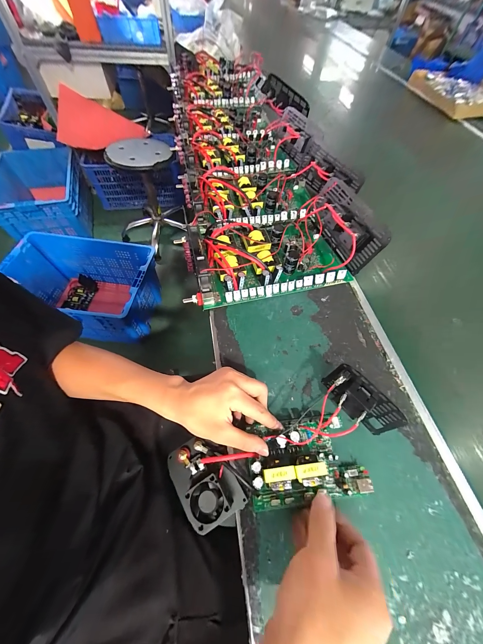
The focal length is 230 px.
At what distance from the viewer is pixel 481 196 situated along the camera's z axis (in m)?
0.943

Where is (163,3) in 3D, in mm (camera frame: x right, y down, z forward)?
(-402, -1639, 1159)

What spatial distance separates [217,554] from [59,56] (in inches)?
79.06

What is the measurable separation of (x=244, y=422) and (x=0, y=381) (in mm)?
260

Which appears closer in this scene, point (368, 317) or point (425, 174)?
point (368, 317)

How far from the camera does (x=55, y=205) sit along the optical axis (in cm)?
115.5

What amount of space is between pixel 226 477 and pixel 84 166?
1.794 m

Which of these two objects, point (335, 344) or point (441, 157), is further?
point (441, 157)

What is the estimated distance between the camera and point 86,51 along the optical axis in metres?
1.099

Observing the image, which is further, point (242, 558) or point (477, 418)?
point (477, 418)

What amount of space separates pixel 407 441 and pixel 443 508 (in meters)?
0.072

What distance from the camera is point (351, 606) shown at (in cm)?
16.5

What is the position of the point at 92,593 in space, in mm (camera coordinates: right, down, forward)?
(-208, 378, 314)

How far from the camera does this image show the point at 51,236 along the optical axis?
1029 mm

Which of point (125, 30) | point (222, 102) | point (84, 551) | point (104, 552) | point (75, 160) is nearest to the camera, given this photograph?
point (84, 551)

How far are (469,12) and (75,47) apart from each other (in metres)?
2.371

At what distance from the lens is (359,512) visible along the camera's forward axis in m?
0.261

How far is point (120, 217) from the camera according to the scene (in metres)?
1.617

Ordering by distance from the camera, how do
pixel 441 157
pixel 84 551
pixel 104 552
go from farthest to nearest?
pixel 441 157 → pixel 104 552 → pixel 84 551

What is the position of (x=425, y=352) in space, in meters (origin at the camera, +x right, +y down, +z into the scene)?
(0.763, 0.128, 0.933)

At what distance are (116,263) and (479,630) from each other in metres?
1.390

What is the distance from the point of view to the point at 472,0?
137.8 cm

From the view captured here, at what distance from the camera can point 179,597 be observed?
340 mm
